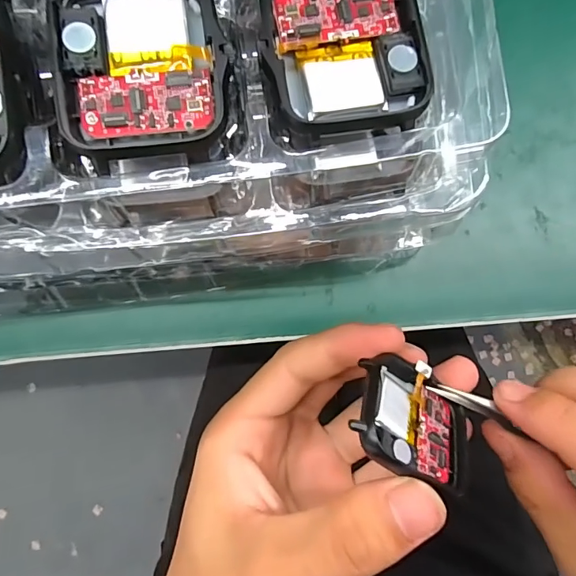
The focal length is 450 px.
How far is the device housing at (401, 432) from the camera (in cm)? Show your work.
Opposite edges: (361, 360), (459, 495)
Actual size: about 5.6 cm
Size in the image = sqrt((459 - 361)^2 + (495 - 360)^2) = 167 px
Distance from the camera = focal length * actual size / size in the image = 450 * 5.6 / 167 = 15.1 cm
